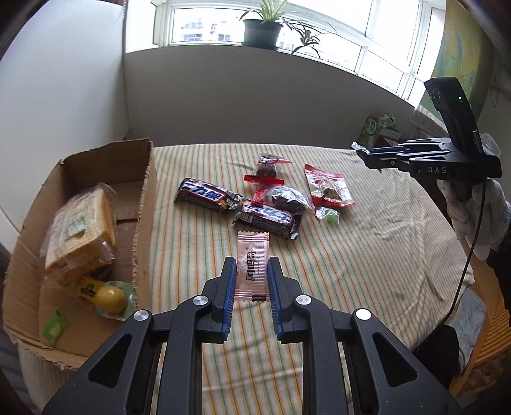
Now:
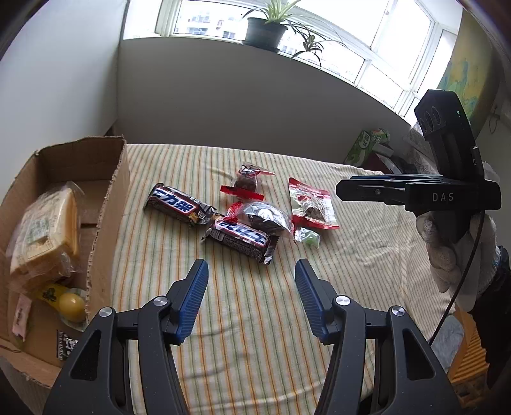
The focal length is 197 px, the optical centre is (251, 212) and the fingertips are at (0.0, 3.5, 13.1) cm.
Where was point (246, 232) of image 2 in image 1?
[272, 212]
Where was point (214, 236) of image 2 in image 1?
[243, 219]
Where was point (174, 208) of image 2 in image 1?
[204, 198]
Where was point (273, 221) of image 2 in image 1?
[296, 200]
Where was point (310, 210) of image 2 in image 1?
[327, 191]
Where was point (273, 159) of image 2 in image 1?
[287, 149]
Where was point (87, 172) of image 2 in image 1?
[114, 175]
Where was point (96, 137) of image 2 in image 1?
[121, 141]
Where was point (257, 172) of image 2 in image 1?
[276, 161]
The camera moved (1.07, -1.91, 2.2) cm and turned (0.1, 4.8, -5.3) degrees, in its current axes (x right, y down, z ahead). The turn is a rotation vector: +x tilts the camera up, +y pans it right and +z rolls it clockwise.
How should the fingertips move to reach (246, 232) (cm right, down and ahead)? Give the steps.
In image 1: (272, 212)
Lens distortion: small
With the camera's turn undone = (272, 212) rotated by (-0.1, -4.8, 5.3) degrees = (255, 214)
Disparity in y = 214 - 232 = -18 px
Pixels from centre = 214 - 212 = 2 px
Depth = (focal length × move down - pixels from centre × move ahead) / disparity = (197 × (-1.91) - 2 × 2.2) / (-18) = (-376.27 - 4.4) / (-18) = -380.67 / (-18) = 21.1 cm
Right of the camera = (x - centre x) × depth / focal length = (246 - 251) × 21.1 / 197 = -0.5 cm
Down from the camera = (y - centre y) × depth / focal length = (232 - 212) × 21.1 / 197 = 2.1 cm
Offset = (right, down, depth) - fingertips = (-0.5, 2.1, 21.1) - (0.0, 3.5, 13.1) = (-0.5, -1.4, 8.0) cm
Between the fingers? no
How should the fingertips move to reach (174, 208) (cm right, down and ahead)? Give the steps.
In image 1: (204, 198)
Lens distortion: too large to triangulate
Depth ≈ 20.4 cm
Right of the camera ≈ -8.5 cm
Down from the camera ≈ -0.3 cm
Offset = (right, down, depth) - fingertips = (-8.5, -0.3, 20.4) - (0.0, 3.5, 13.1) = (-8.5, -3.8, 7.3) cm
Between the fingers? no
